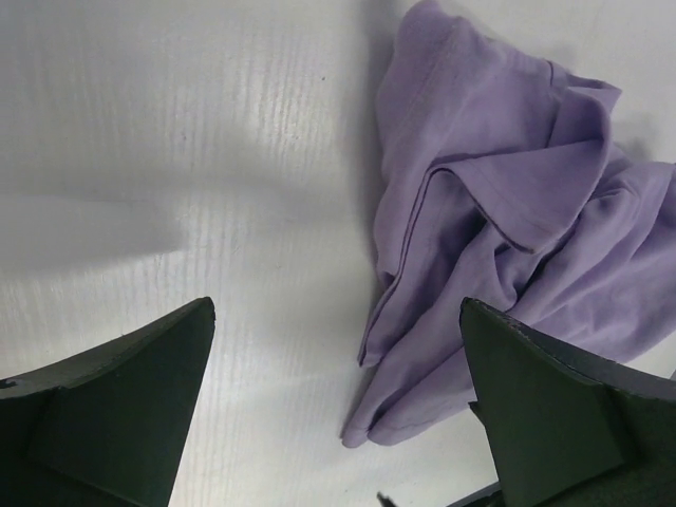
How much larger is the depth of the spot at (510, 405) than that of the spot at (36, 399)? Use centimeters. Approximately 4.2 centimeters
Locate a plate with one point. No plate visible
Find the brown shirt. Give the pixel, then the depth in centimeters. Not in this picture
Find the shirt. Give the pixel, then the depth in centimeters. (496, 222), 18.1 centimeters
